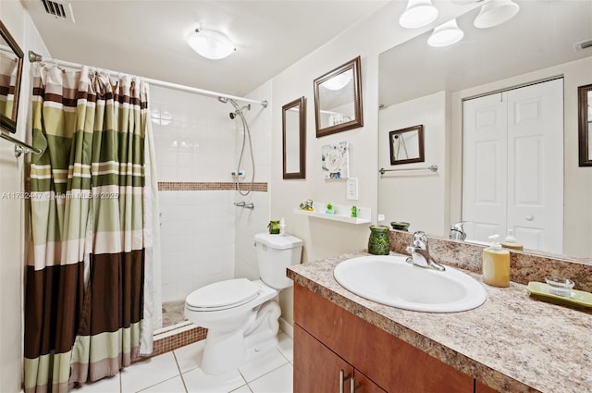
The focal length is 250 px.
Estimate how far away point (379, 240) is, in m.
1.25
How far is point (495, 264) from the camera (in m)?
0.88
